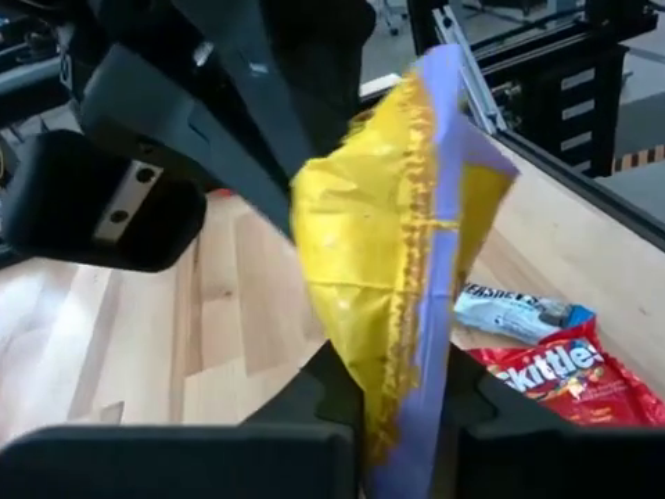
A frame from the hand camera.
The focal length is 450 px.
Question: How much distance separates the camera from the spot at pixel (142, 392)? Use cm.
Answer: 30.7 centimeters

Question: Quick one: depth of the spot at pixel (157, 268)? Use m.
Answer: 0.179 meters

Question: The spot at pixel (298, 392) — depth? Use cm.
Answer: 6.6 centimeters

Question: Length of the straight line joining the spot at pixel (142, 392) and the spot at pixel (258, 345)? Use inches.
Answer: 3.4 inches

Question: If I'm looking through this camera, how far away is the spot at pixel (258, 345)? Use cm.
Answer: 31.0 centimeters

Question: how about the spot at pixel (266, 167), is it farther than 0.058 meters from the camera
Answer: yep

